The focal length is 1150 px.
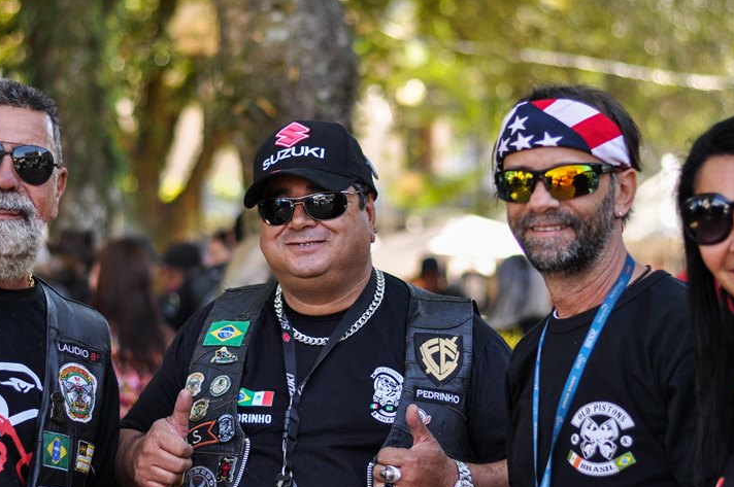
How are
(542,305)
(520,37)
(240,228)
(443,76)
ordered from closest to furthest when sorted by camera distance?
1. (240,228)
2. (542,305)
3. (520,37)
4. (443,76)

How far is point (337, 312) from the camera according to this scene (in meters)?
3.81

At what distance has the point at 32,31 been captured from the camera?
9.11m

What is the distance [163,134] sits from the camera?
56.2 ft

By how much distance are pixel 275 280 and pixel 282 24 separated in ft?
9.00

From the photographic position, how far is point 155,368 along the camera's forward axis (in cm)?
617

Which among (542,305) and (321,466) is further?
(542,305)

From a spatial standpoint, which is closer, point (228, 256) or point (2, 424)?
point (2, 424)

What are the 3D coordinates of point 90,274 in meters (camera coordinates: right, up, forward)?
(-1.98, -0.22, 8.15)

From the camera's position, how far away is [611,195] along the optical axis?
3163 mm

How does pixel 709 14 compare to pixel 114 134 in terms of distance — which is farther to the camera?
pixel 709 14

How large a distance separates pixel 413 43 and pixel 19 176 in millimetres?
15503

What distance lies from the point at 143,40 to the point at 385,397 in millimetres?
13347

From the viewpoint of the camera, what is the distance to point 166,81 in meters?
17.0

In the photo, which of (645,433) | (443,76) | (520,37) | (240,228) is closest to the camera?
(645,433)

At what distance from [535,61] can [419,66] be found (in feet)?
23.5

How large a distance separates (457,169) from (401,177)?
15.6m

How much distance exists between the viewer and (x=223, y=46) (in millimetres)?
6642

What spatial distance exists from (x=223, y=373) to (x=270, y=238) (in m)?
0.46

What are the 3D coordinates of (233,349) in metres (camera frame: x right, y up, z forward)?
(-0.44, -0.35, 3.75)

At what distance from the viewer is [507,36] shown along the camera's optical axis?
1801 cm

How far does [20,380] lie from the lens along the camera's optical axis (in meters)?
3.43

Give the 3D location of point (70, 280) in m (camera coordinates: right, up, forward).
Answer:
(-2.10, -0.26, 8.10)
